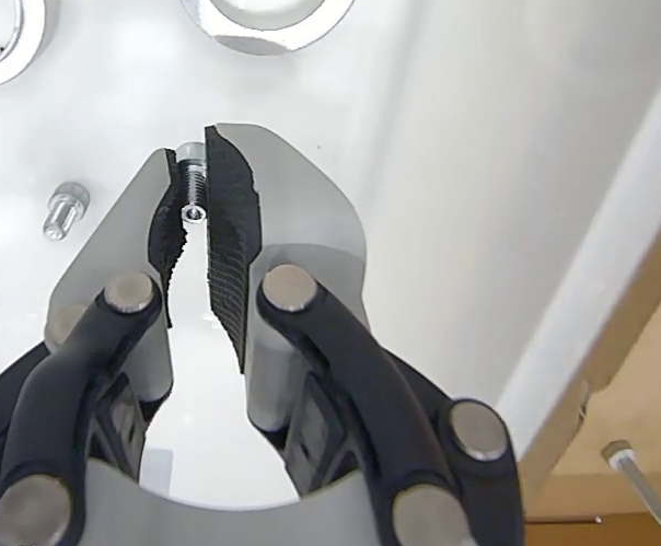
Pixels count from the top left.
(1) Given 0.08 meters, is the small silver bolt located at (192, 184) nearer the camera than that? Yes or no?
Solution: no
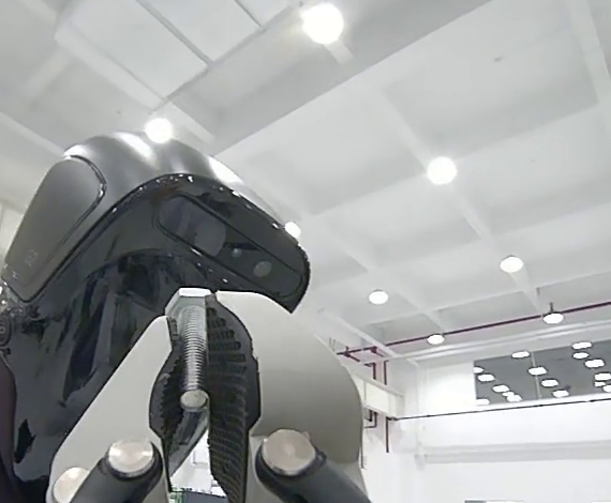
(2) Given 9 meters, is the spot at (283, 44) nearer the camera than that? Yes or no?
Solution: yes
